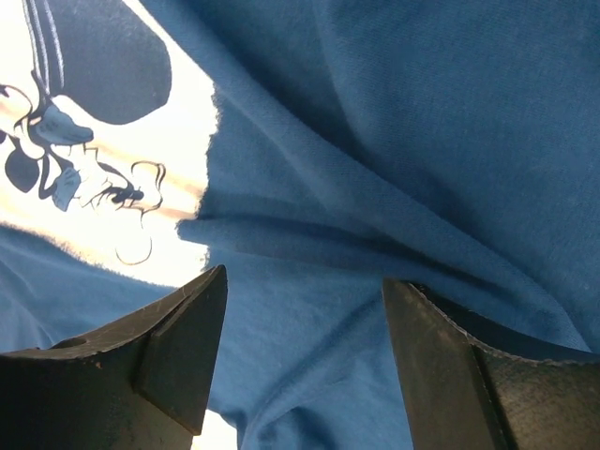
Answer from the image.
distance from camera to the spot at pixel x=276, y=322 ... 17 cm
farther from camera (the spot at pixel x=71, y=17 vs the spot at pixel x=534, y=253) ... The spot at pixel x=71, y=17
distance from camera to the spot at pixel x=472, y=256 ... 12 cm
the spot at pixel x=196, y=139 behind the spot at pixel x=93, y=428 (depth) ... 9 cm
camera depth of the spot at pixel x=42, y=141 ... 19 cm
